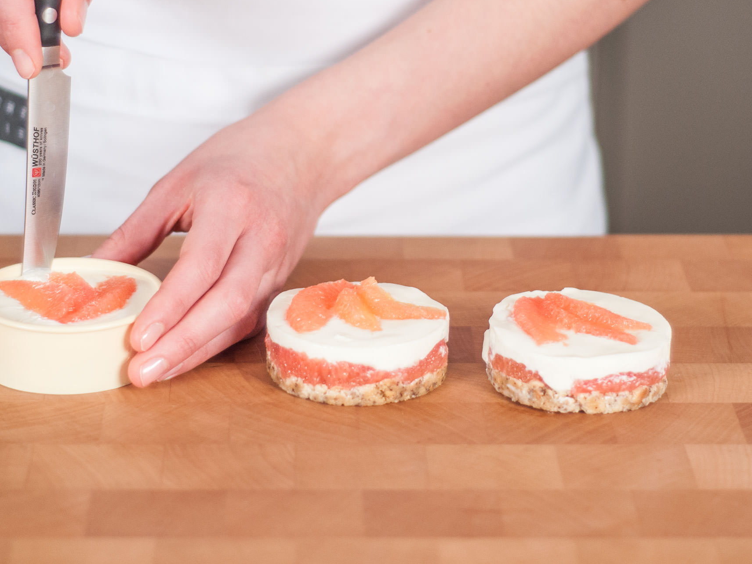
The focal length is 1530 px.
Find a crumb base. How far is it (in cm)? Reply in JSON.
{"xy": [573, 403], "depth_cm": 66.0}
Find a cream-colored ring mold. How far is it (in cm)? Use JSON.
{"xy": [54, 342], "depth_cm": 66.5}
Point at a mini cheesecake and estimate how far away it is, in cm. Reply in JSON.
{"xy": [576, 351], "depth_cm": 66.0}
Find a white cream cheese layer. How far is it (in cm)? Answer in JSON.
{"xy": [580, 345], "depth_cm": 66.4}
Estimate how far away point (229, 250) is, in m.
0.70
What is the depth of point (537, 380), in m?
0.66
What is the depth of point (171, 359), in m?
0.66
